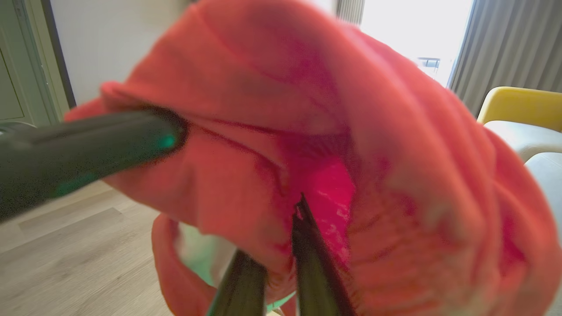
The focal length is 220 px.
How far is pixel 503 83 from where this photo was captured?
95.87 inches

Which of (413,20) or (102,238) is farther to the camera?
(413,20)

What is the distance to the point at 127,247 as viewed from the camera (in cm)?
76.9

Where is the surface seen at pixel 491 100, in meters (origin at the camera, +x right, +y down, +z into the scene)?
(1.997, -0.545, 1.970)

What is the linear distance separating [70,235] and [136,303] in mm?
468

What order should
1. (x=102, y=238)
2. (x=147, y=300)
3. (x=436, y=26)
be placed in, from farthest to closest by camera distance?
1. (x=436, y=26)
2. (x=102, y=238)
3. (x=147, y=300)

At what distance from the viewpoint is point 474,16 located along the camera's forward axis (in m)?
2.451

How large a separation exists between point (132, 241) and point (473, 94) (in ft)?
12.152

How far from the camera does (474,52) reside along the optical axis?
2.546m

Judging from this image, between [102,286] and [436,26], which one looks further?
[436,26]

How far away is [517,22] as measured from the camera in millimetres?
2202

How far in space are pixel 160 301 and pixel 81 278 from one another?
0.938 feet

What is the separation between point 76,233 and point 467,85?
12.726 feet

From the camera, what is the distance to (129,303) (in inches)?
22.95

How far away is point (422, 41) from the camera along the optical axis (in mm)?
2901

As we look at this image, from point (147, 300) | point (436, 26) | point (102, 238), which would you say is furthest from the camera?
point (436, 26)

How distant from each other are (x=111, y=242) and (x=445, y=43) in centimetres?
387.3

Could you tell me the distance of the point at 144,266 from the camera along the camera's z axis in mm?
703

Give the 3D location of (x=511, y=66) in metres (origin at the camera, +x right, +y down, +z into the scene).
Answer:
(2.669, -1.057, 2.362)

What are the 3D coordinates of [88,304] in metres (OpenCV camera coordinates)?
(-0.527, 0.405, 0.568)

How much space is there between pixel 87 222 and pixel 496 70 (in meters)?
3.940

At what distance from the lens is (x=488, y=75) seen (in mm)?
2522
